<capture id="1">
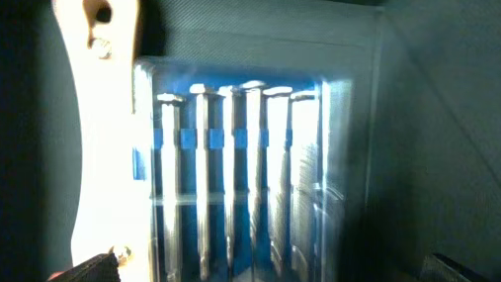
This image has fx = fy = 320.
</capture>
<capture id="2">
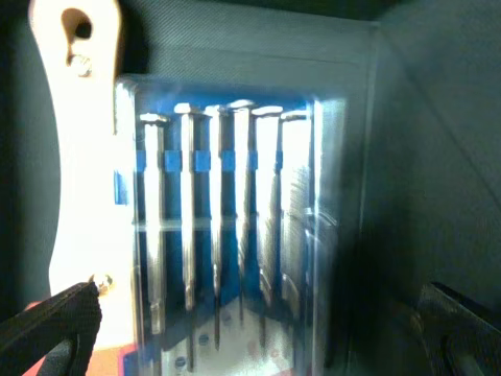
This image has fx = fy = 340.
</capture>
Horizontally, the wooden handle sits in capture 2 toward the left.
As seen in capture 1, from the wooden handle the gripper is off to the right.
